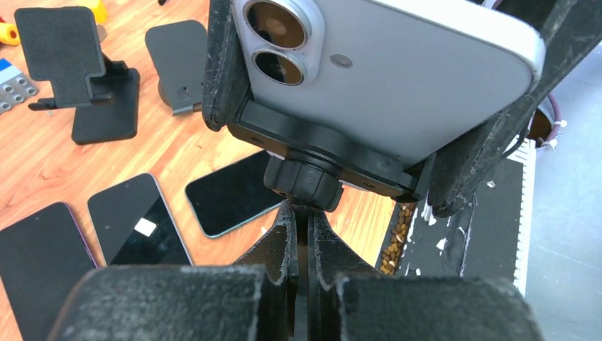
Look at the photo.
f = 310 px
lens-to-pixel (x=18, y=268) distance - 0.284 meters
foreground pick, pixel (x=89, y=171) vs pixel (x=297, y=176) - Pixel (x=297, y=176)
pixel (x=238, y=122) vs pixel (x=269, y=32) closest - Pixel (x=269, y=32)
pixel (x=532, y=240) z-depth - 0.343 meters
estimated depth of pixel (x=50, y=145) - 0.357 meters
pixel (x=532, y=240) to pixel (x=238, y=122) dist - 0.376 meters
straight-line distance pixel (x=50, y=145) to pixel (x=269, y=32) - 0.408 meters
